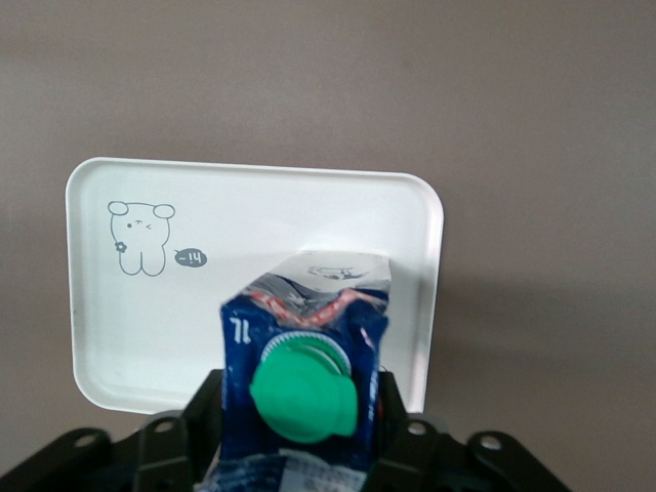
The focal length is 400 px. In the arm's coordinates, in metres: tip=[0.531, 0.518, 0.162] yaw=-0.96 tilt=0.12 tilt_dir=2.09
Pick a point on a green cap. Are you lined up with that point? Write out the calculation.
Green cap: at (303, 395)
Going straight down, the gripper lands at: (304, 391)
Offset right in the image ≈ 0.007 m
Offset up in the image ≈ 0.018 m
Image right, in the arm's axes = (cos(yaw), sin(yaw)) = (cos(-0.96), sin(-0.96)) = (0.574, -0.819)
Image up, in the arm's axes = (-sin(yaw), cos(yaw)) = (0.819, 0.574)
Move = offset right * image right + offset up * image up = 0.007 * (0.574, -0.819) + 0.018 * (0.819, 0.574) = (0.019, 0.005) m
New position = tip + move = (0.531, 0.518) + (0.019, 0.005) = (0.550, 0.523) m
Distance to move = sqrt(0.019^2 + 0.005^2) = 0.01965 m
Lined up (within 0.02 m)? 0.01965 < 0.02, so yes
